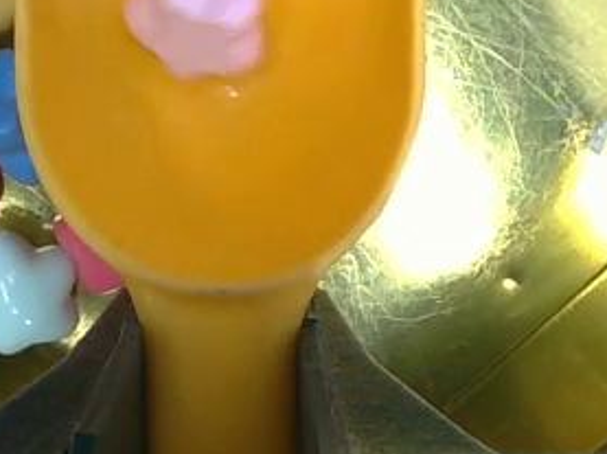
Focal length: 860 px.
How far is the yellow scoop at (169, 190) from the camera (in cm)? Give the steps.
Physical size ≈ 4.9 cm
Edge pixels: (49, 190), (388, 190)
Apparent size = 388 - 49 = 339 px
Depth = focal length · physical size / apparent size = 860 · 4.9 / 339 = 12.4 cm
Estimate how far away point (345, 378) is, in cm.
10.3
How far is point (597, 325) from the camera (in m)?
0.187
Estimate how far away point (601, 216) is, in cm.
18.4
